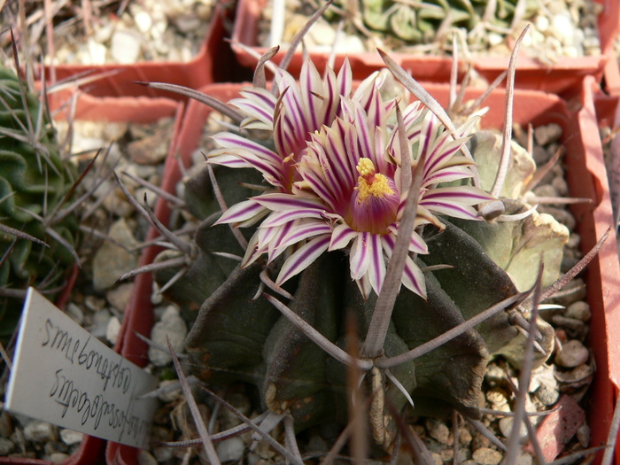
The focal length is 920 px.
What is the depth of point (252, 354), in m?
0.153
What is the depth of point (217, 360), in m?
0.155
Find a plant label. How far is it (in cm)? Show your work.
Position in the image: (77, 378)
Edges: (19, 332), (150, 435)
Span in the image = sqrt((150 - 19)**2 + (435 - 332)**2) = 167 px
Real span ~ 2.5 cm
Depth = focal length * real span / span in the image = 920 * 2.5 / 167 = 13.8 cm
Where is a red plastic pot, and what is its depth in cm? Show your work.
Position in the image: (585, 215)
Edges: (166, 176), (613, 244)
Span in the image = sqrt((613 - 166)**2 + (244 - 176)**2) = 452 px
Real span ~ 9.1 cm
Depth = focal length * real span / span in the image = 920 * 9.1 / 452 = 18.5 cm
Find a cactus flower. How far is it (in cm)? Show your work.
Position in the image: (361, 194)
Edges: (247, 250), (476, 117)
Span in the image = sqrt((476 - 247)**2 + (250 - 117)**2) = 265 px
Real span ~ 3.8 cm
Depth = focal length * real span / span in the image = 920 * 3.8 / 265 = 13.2 cm
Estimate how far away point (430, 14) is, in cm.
22.2
